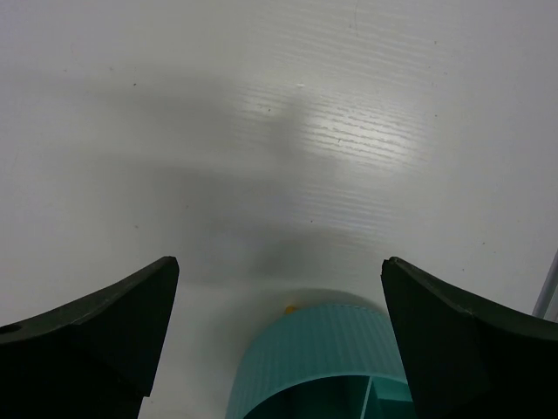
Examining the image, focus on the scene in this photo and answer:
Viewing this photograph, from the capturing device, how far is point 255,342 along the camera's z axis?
9.62 inches

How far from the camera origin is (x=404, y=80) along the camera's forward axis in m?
0.225

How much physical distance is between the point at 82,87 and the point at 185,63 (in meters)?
0.072

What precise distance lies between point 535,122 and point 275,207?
0.617 ft

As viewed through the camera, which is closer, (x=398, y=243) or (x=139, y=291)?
(x=139, y=291)

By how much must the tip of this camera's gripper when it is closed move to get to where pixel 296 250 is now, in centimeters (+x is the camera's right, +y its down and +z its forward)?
(1.1, 0.6, 10.5)

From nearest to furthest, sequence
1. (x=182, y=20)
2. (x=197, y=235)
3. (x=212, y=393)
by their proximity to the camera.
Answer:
(x=182, y=20) → (x=197, y=235) → (x=212, y=393)

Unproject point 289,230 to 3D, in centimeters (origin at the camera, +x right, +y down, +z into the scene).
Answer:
(0.3, 1.2, 25.1)

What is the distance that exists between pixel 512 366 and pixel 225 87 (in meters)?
0.215

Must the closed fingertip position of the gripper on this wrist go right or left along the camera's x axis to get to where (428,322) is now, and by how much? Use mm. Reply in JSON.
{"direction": "right", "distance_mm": 46}

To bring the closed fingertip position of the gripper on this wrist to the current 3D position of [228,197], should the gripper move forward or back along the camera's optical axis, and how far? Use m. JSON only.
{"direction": "forward", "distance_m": 0.096}

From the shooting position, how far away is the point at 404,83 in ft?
0.741

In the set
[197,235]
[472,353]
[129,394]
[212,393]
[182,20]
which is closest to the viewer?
[472,353]

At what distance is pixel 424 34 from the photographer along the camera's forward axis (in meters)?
0.219

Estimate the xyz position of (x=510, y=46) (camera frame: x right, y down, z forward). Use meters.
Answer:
(0.146, -0.108, 0.220)

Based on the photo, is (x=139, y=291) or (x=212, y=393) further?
(x=212, y=393)

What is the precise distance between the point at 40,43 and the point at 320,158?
19.9cm

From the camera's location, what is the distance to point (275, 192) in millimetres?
244

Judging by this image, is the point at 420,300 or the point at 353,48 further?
the point at 353,48

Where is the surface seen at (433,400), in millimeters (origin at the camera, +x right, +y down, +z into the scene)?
(44, 55, 100)

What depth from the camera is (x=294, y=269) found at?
25.8 cm

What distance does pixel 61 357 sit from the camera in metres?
0.071

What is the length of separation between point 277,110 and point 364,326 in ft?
0.497

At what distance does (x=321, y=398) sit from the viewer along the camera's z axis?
0.215 meters

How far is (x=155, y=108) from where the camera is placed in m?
0.231

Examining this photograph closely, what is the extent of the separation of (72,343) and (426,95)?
234 millimetres

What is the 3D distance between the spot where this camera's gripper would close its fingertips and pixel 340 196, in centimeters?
11.0
